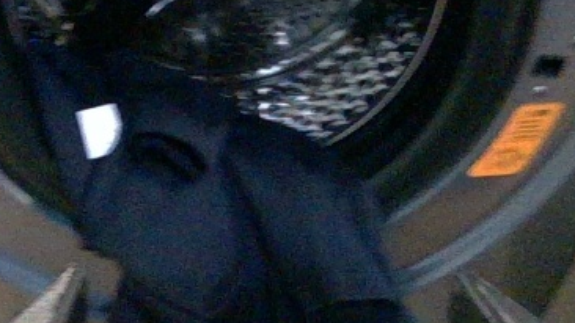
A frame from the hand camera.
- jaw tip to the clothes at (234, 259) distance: 36.6 centimetres.
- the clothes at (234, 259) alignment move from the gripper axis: 1.4 centimetres to the right, then 22.1 centimetres down.
